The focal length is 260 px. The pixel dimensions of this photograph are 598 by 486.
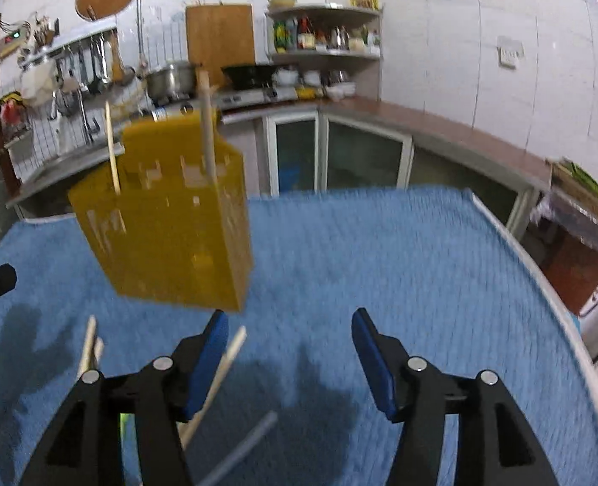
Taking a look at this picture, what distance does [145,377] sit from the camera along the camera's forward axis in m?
0.063

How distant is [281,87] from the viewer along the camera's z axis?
3.737 feet

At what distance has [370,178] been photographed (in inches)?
46.46

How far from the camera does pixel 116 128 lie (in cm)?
107.9

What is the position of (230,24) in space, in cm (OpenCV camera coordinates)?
(-39.7, -133.5, 113.4)

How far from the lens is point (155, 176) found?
9.12 inches

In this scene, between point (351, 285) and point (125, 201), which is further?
point (351, 285)

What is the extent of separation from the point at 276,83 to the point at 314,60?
49.8cm

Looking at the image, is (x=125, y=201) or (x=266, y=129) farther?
(x=266, y=129)

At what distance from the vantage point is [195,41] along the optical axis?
109.2 cm

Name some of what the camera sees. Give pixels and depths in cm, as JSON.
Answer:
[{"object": "grey handle", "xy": [241, 450], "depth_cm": 13.3}]

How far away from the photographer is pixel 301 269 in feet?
0.909

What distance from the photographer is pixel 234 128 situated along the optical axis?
1.084m

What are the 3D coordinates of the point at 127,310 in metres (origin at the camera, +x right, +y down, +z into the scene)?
(-0.175, 0.069, 0.221)

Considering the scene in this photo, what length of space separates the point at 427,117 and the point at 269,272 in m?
1.258

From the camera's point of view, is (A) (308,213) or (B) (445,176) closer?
(A) (308,213)

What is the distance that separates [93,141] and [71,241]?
1.074 meters

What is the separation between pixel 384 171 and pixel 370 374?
1.116m
